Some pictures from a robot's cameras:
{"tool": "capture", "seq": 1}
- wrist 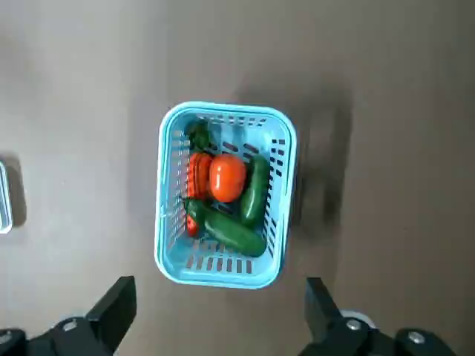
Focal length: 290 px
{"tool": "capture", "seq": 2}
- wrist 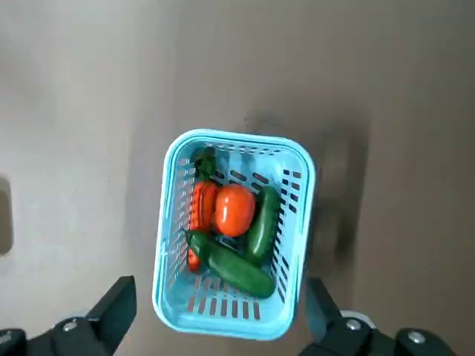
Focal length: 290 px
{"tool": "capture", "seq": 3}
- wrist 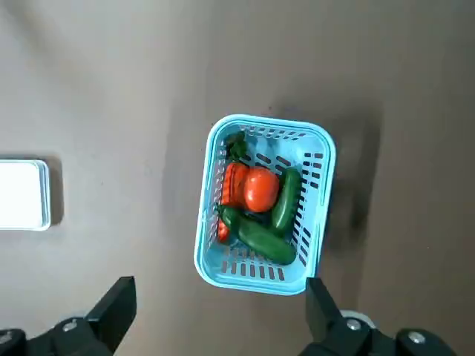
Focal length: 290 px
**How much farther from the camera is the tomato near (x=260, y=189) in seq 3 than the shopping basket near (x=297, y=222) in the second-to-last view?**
128 millimeters

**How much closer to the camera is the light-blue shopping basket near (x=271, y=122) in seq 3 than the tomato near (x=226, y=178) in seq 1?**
66 millimeters

